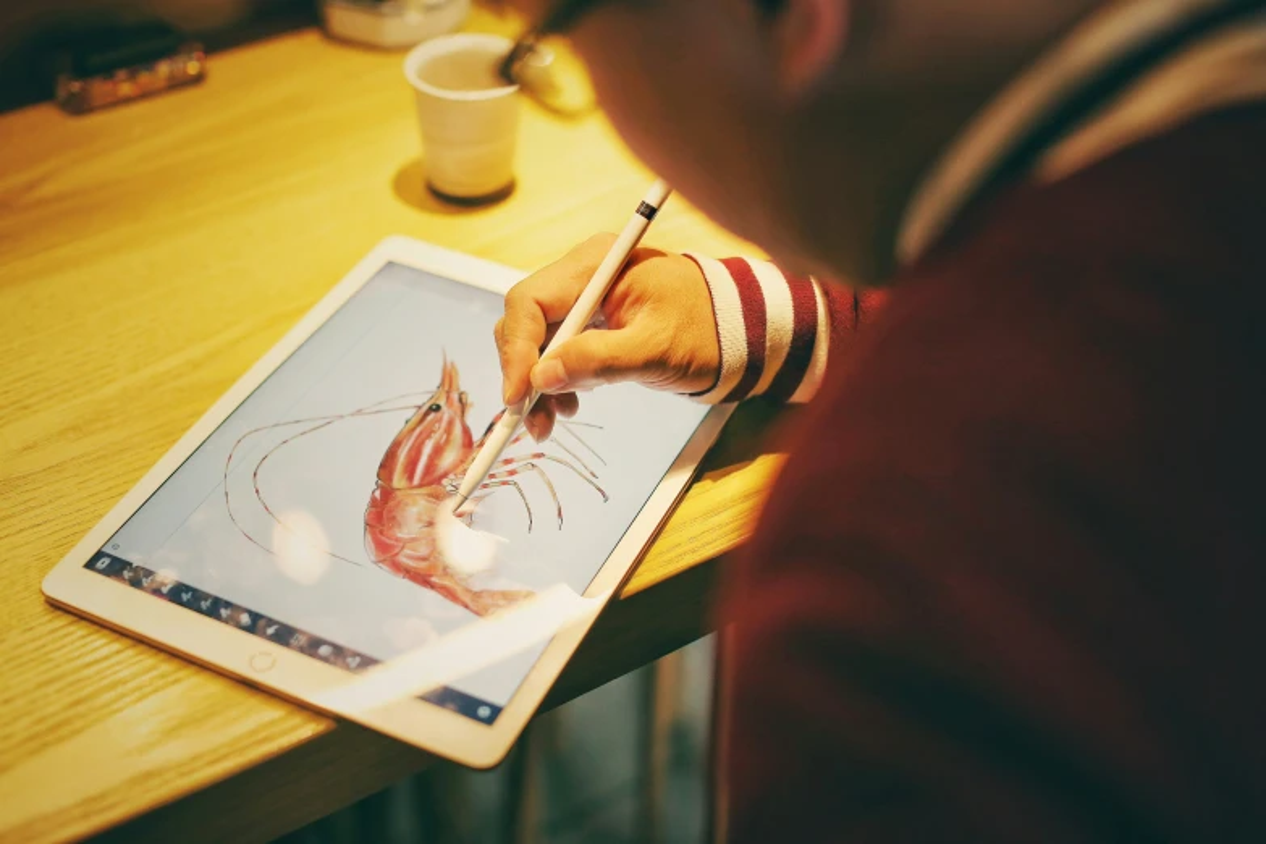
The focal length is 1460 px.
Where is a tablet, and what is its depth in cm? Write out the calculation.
Position in the image: (359, 524)
Edge pixels: (44, 587), (713, 437)
Size in pixels = sqrt((713 - 44)^2 + (587 - 437)^2) = 686 px
True size: about 29.8 cm
Depth = focal length * true size / size in pixels = 1460 * 29.8 / 686 = 63.4 cm
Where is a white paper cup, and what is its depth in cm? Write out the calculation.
Position in the image: (464, 113)
Edge pixels: (455, 34), (477, 198)
Size in pixels = sqrt((477 - 455)^2 + (198 - 34)^2) = 165 px
True size: about 9.0 cm
Depth = focal length * true size / size in pixels = 1460 * 9.0 / 165 = 79.6 cm
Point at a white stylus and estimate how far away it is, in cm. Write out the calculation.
Position in the image: (563, 335)
Edge pixels: (456, 506), (663, 183)
Size in pixels = sqrt((663 - 456)^2 + (506 - 183)^2) = 384 px
True size: about 17.5 cm
Depth = focal length * true size / size in pixels = 1460 * 17.5 / 384 = 66.5 cm
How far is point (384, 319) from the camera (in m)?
0.73
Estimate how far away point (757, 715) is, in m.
0.48
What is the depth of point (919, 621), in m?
0.45
